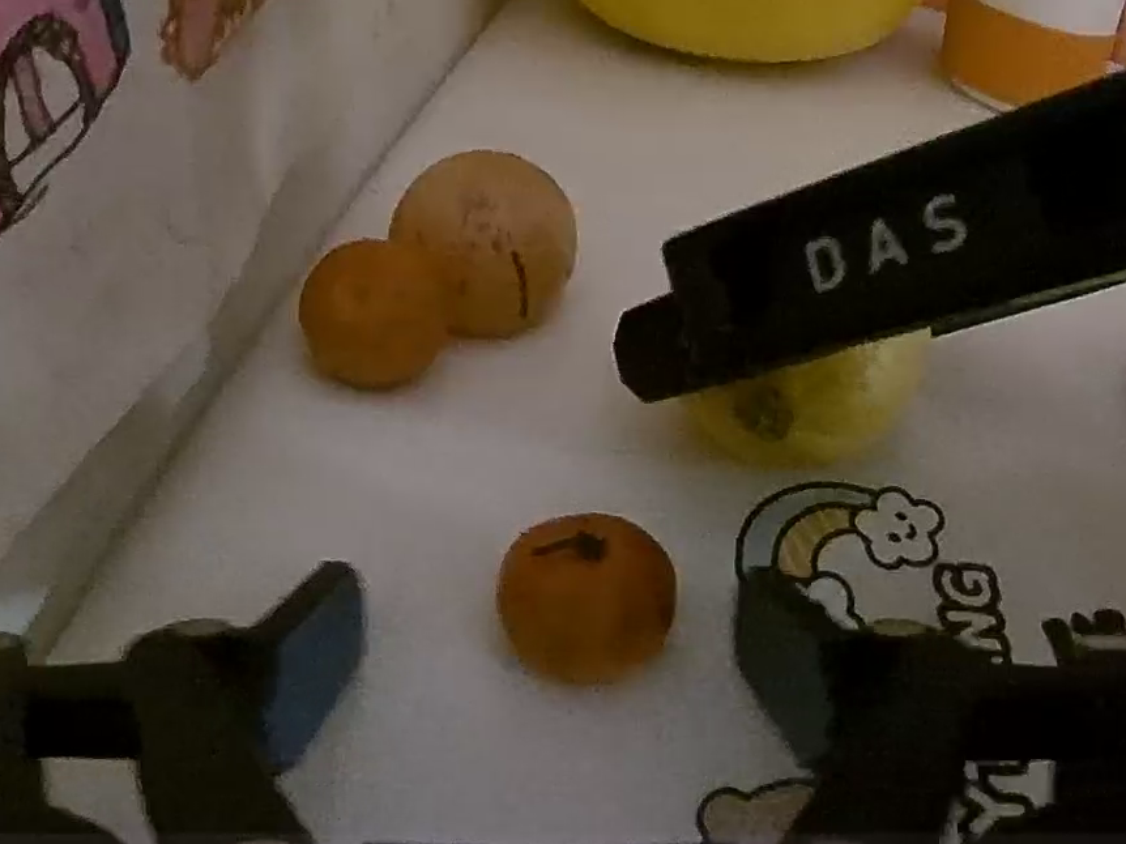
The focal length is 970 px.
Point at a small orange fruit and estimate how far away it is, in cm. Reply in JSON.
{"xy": [587, 601], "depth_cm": 15.1}
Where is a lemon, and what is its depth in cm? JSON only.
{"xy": [815, 418], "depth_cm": 17.6}
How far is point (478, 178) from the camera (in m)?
0.226
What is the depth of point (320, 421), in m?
0.207
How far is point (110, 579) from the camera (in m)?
0.167
